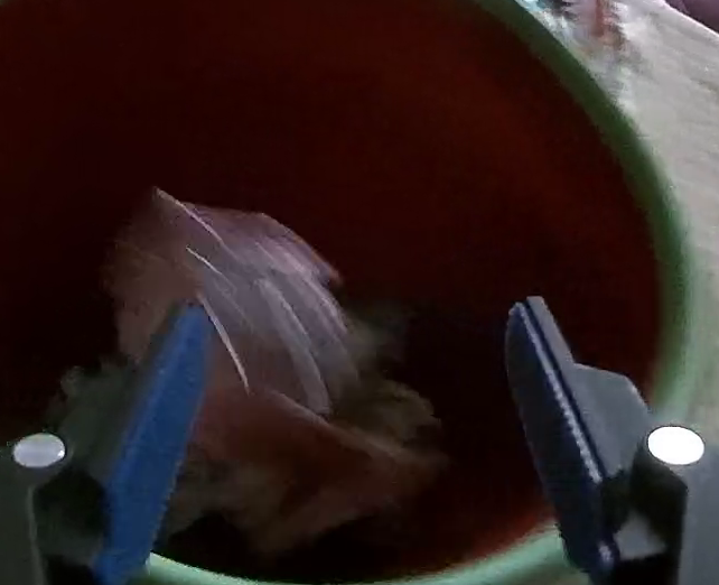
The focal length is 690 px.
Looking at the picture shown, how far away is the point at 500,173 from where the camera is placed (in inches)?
10.47

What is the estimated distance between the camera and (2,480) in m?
0.07

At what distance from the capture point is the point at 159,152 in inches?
11.14

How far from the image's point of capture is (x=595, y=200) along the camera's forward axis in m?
0.23

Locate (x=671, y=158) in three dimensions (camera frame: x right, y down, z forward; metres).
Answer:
(0.150, -0.059, 0.304)

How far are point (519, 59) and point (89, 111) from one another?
0.537ft

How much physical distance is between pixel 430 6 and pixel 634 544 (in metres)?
0.22

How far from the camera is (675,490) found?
0.07 meters

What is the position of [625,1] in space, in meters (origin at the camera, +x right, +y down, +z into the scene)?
(0.160, -0.167, 0.362)

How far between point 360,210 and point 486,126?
2.86 inches

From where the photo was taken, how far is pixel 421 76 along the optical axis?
10.41 inches

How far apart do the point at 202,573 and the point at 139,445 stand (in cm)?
4.0

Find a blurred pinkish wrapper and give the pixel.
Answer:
(252, 288)

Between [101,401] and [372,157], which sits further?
[372,157]

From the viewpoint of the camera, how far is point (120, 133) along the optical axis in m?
0.26

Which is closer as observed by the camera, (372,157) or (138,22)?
(138,22)

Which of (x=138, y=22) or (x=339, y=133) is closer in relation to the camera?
(x=138, y=22)

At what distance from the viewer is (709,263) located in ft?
0.91
